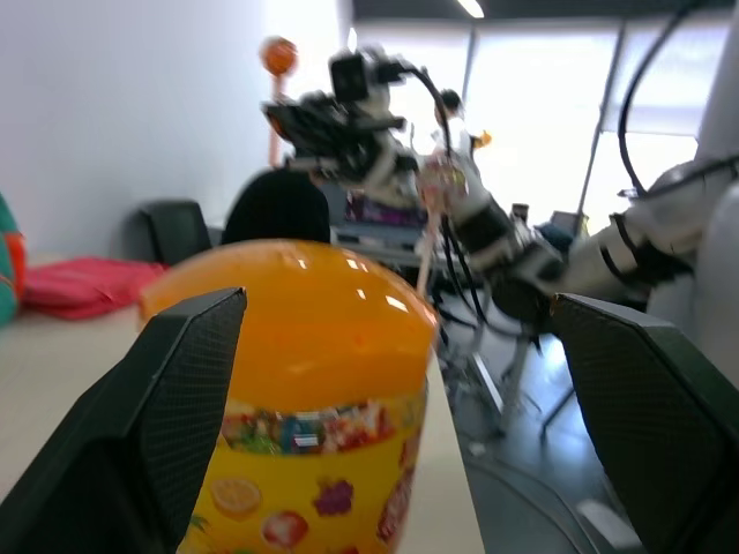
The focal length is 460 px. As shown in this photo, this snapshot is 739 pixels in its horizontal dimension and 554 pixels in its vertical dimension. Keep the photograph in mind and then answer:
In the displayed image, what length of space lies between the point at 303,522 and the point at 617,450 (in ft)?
0.452

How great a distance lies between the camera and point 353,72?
1.267 ft

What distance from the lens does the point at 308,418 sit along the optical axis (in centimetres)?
16.5

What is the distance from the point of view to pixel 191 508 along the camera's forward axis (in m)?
0.071

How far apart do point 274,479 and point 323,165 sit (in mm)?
302

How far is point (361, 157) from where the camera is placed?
1.334 ft

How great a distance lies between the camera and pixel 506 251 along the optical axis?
44.3 centimetres

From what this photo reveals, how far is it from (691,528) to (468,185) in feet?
1.268

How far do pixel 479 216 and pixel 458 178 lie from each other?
4.3 centimetres

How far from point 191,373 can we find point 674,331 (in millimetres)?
76

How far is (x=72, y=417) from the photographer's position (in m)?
0.057

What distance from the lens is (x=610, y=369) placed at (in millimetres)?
78

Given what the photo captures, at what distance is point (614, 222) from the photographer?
38.3 cm

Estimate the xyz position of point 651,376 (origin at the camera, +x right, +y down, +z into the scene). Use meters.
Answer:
(0.043, 0.015, 0.068)

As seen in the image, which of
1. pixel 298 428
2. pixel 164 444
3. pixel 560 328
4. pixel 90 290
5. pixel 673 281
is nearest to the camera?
pixel 164 444

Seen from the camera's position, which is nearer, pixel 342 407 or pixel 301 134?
pixel 342 407

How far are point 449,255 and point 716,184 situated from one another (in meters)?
0.228

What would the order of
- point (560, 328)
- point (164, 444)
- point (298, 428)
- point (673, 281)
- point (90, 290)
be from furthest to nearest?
point (90, 290), point (673, 281), point (298, 428), point (560, 328), point (164, 444)

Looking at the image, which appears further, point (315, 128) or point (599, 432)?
point (315, 128)

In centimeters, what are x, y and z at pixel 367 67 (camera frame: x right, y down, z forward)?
(-0.1, -17.9, 38.4)

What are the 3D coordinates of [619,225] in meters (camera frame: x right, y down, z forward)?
(0.210, -0.045, 0.379)

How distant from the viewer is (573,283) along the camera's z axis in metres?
0.418

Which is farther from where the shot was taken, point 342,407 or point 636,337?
point 342,407
